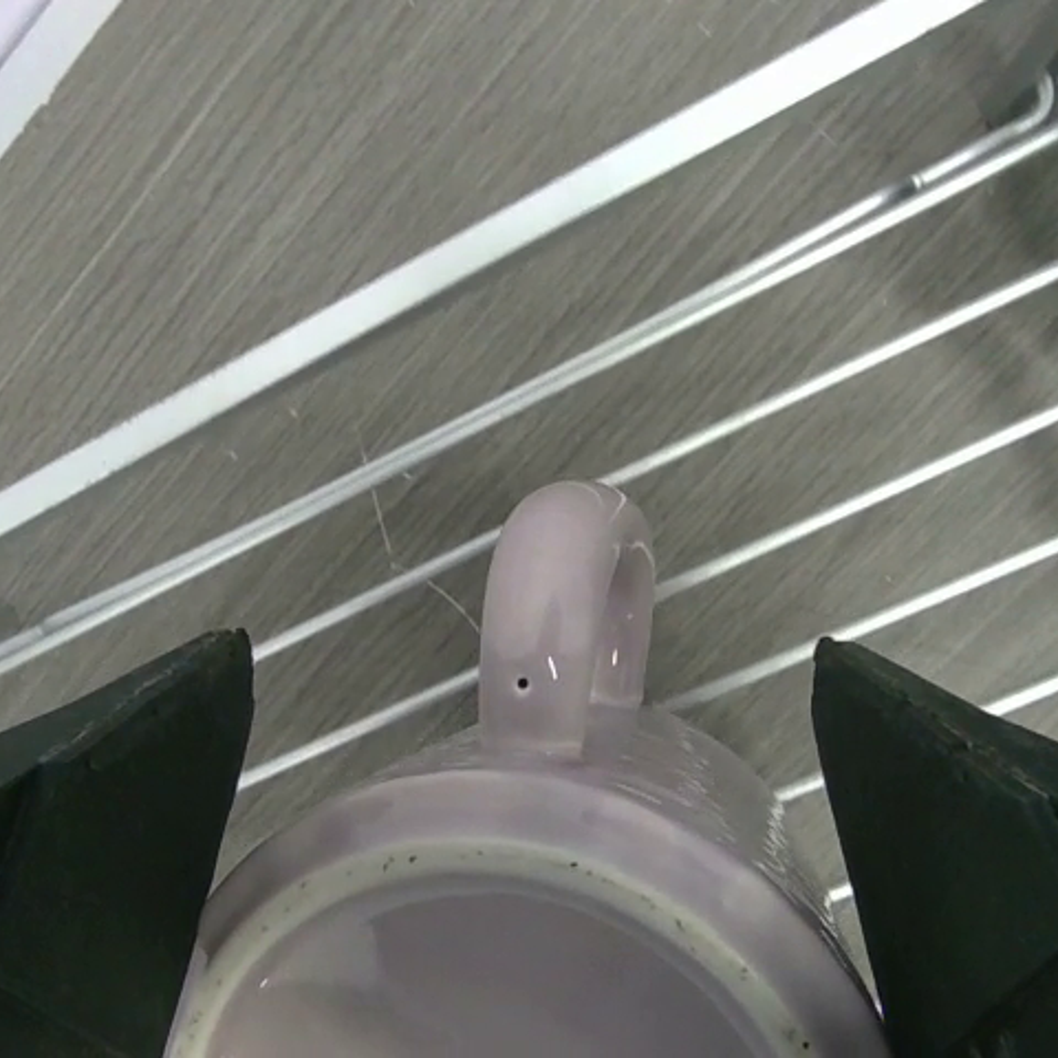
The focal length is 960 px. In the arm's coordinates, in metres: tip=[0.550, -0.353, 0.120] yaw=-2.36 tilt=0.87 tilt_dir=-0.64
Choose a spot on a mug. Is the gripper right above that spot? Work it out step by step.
Mug: pixel (543, 898)
Where the gripper would land: (530, 649)
Offset right in the image ~ 0.011 m
Offset up in the image ~ -0.019 m
Image right, in the arm's axes = (cos(yaw), sin(yaw)) = (cos(-2.36), sin(-2.36)) = (-0.710, -0.704)
Image up, in the arm's axes = (-sin(yaw), cos(yaw)) = (0.704, -0.710)
Move = offset right * image right + offset up * image up = 0.011 * (-0.710, -0.704) + (-0.019) * (0.704, -0.710) = (-0.021, 0.006) m
New position = tip + move = (0.550, -0.353) + (-0.021, 0.006) = (0.529, -0.347) m
Length of the move = sqrt((-0.021)**2 + 0.006**2) = 0.022 m
Lined up (within 0.02 m)? 0.022 >= 0.02, so no
